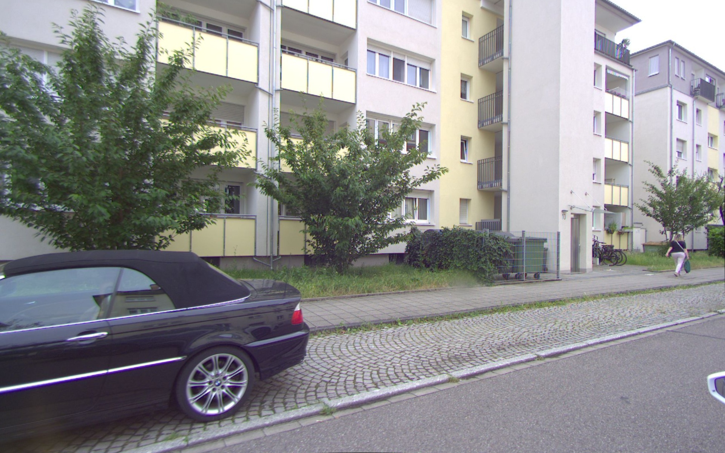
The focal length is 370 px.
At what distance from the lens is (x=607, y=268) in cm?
1494

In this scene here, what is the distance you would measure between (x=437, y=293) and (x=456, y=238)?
307 centimetres

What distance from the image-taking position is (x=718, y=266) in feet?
56.0

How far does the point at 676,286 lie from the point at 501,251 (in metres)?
5.64

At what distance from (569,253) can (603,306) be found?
7.80 meters

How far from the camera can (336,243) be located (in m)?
9.39

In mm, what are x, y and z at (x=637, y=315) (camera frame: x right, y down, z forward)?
(5311, 1620, 7240)

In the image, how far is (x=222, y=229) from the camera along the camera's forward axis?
466 inches

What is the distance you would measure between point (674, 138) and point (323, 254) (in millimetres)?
31644

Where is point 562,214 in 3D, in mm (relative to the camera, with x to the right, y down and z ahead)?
(7519, -516, 14166)

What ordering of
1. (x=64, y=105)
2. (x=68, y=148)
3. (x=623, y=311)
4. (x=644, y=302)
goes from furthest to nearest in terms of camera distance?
(x=644, y=302), (x=623, y=311), (x=68, y=148), (x=64, y=105)

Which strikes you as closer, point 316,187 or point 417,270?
point 316,187

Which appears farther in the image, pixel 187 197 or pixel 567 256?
pixel 567 256

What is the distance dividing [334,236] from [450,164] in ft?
29.6

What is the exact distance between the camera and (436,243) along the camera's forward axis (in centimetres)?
1216

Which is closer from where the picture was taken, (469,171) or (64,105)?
(64,105)

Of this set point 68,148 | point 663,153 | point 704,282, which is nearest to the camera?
point 68,148

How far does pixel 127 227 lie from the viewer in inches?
287

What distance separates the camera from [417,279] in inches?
379

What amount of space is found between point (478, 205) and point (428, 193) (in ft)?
9.60

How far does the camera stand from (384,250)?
1510 cm

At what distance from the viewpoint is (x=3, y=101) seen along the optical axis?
666 centimetres

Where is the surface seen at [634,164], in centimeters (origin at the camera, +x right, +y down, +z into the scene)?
(2084, -479, 2872)
